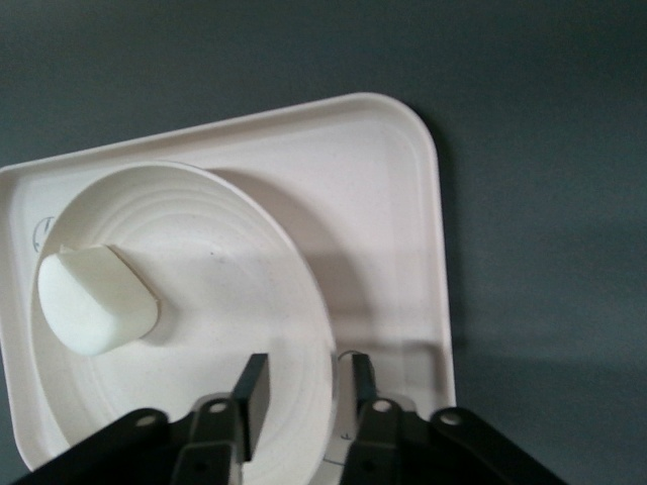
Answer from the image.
Estimate depth: the plate near column 223, row 293. Answer "None" if you can't see it.
=> about 0.213m
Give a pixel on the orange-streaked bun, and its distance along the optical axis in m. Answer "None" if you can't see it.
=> None
The spot at pixel column 131, row 40 and the spot at pixel column 223, row 156: distance?
=> about 0.092m
Camera-to-bun range? Answer "None" if you can't see it.
=> about 0.193m
How far from the camera would you say the spot at pixel column 106, row 34 is?
=> about 0.227m
